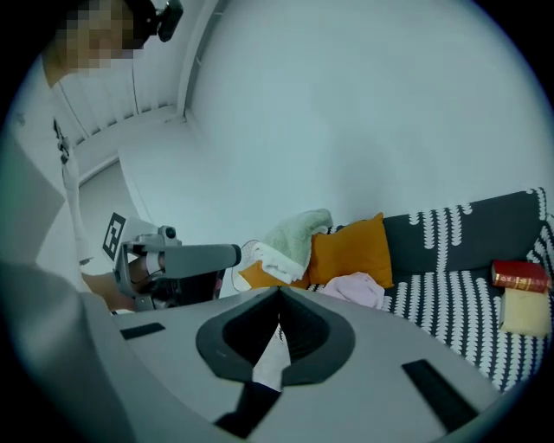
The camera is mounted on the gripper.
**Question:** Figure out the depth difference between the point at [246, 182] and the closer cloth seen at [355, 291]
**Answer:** 799 millimetres

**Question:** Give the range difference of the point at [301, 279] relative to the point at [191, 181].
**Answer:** -559 millimetres

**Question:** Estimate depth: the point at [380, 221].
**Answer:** 521 millimetres

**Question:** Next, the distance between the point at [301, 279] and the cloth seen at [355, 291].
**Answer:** 368 millimetres

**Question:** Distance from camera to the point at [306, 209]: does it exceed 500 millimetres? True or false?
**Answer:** true

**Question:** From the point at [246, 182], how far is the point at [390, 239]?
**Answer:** 1251 millimetres

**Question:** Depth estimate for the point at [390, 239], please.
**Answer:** 524 millimetres

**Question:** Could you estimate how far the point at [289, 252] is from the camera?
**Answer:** 664 millimetres

